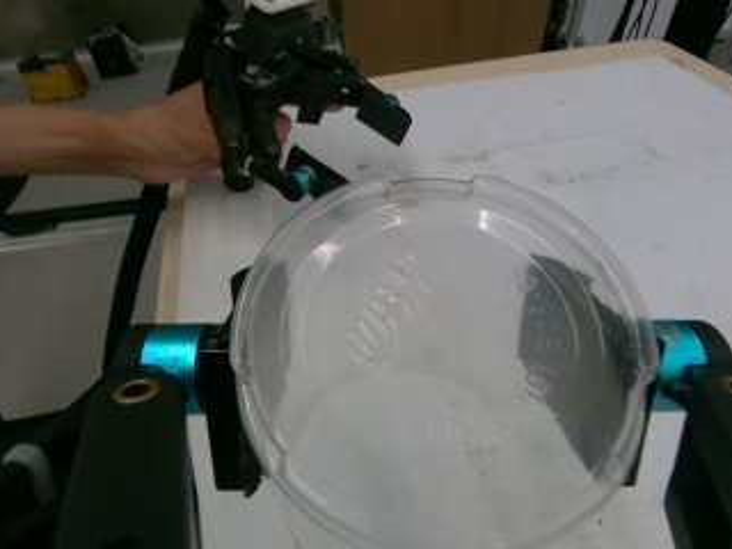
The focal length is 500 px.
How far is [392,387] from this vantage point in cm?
8.3

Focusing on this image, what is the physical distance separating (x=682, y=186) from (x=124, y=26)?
2.432 metres

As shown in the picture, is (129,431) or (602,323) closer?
(129,431)

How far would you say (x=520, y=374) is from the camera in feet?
0.273

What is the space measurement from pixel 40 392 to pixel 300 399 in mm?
1160

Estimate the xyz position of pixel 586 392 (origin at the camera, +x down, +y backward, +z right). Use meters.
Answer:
(0.019, -0.080, 0.035)

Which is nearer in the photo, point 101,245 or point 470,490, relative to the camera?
point 470,490

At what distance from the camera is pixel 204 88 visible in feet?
1.009

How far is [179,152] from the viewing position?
33.1 cm

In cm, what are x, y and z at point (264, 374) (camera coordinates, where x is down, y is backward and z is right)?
(1.6, -8.1, -1.7)

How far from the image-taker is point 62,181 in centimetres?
154.1

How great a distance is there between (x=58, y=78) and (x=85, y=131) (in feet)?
6.785

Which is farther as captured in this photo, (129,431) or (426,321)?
(426,321)

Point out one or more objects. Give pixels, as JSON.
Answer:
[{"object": "clear plastic cup", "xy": [449, 367]}]

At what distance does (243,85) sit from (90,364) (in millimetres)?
961

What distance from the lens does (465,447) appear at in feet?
0.259

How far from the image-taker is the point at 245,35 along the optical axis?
0.942 feet

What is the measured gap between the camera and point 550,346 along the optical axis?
0.084m
